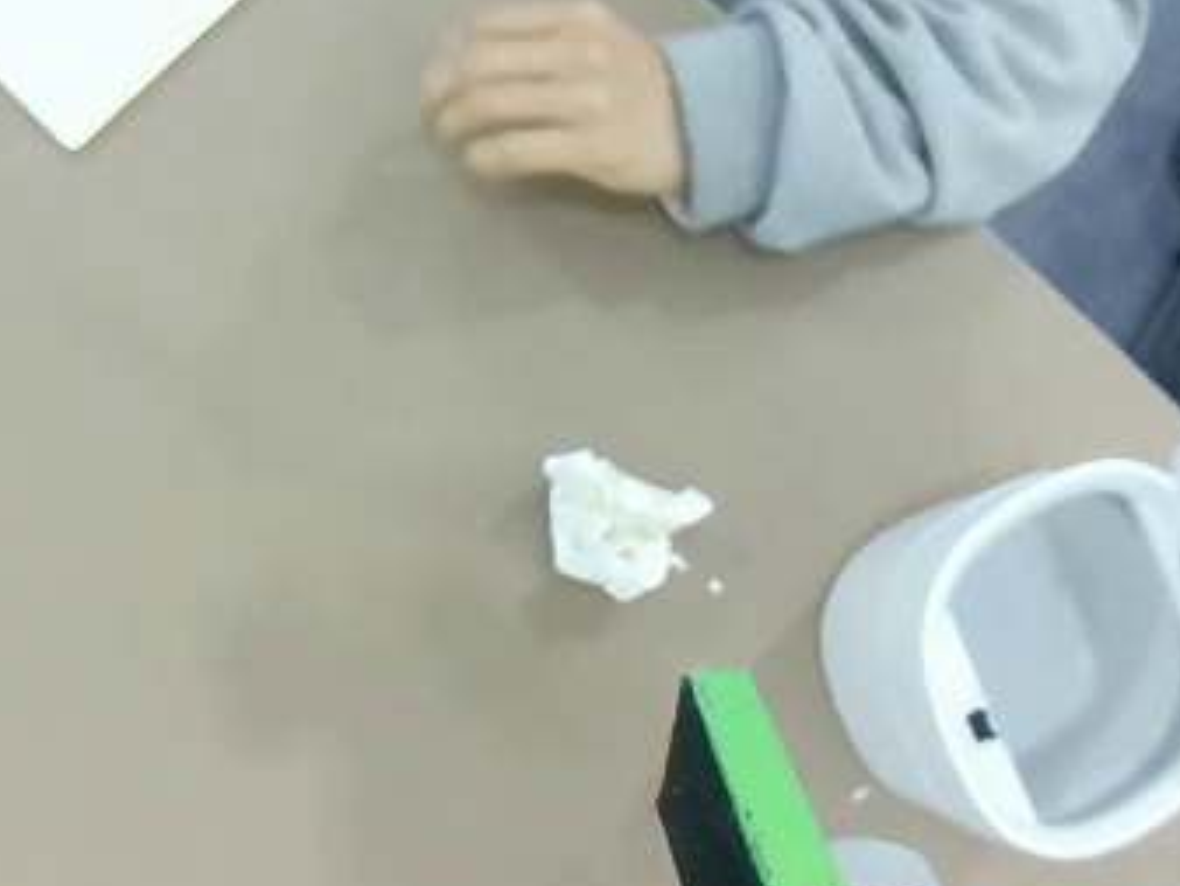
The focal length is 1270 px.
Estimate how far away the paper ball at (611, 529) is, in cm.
55.3
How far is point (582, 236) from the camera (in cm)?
56.8
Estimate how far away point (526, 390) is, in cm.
55.8
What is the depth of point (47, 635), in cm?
54.9
